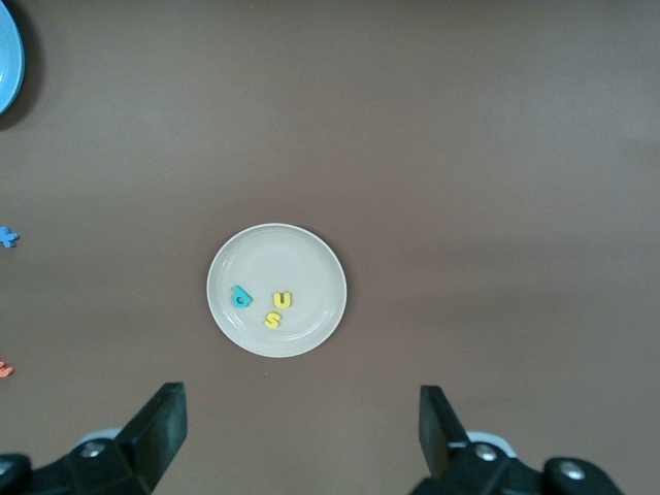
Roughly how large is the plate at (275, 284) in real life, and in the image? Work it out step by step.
Real size ≈ 19.7 cm
Edge pixels: (207, 290), (345, 290)
Apparent size = 345 − 207 = 138 px
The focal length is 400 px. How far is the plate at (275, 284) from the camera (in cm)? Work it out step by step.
Depth = focal length × real size ÷ apparent size = 400 × 19.7 ÷ 138 = 57.1 cm
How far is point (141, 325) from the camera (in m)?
0.603
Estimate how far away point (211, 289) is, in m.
0.569
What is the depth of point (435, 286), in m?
0.589
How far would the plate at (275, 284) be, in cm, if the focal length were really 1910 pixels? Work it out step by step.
Depth = focal length × real size ÷ apparent size = 1910 × 19.7 ÷ 138 = 272.7 cm
